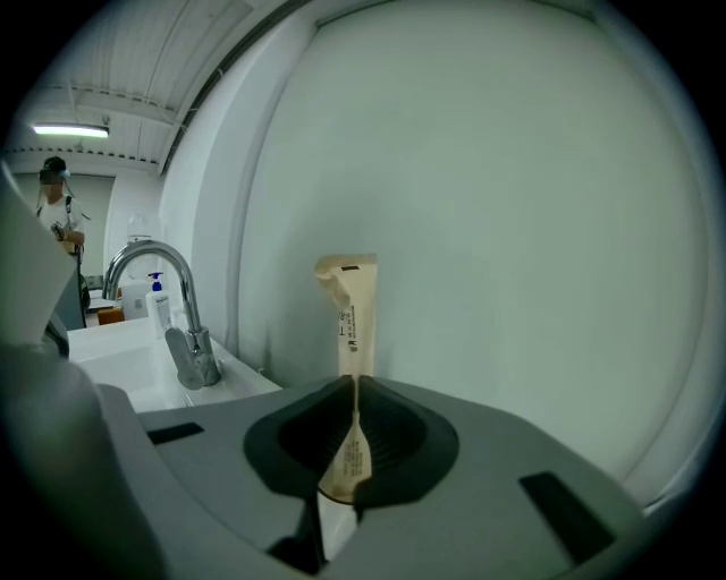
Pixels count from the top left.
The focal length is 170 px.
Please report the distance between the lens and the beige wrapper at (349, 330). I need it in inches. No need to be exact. 4
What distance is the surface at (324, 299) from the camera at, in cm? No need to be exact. 35
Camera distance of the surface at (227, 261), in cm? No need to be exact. 47
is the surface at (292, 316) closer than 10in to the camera no
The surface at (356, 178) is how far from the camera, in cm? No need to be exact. 31
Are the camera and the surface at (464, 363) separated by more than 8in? yes
